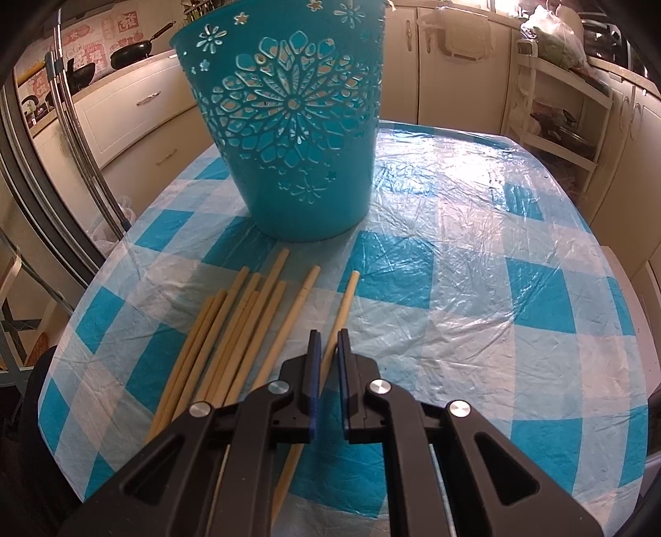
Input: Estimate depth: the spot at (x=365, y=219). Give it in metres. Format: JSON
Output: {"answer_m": 0.190}
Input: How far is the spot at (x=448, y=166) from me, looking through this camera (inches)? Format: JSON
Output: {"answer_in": 9.1}
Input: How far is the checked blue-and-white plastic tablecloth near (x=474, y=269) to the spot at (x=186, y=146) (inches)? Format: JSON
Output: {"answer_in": 56.5}
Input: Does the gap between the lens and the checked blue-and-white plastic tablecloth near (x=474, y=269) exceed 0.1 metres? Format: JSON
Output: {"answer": true}
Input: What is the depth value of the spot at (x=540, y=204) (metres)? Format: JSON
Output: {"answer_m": 0.181}
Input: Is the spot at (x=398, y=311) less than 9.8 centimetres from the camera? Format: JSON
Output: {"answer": false}
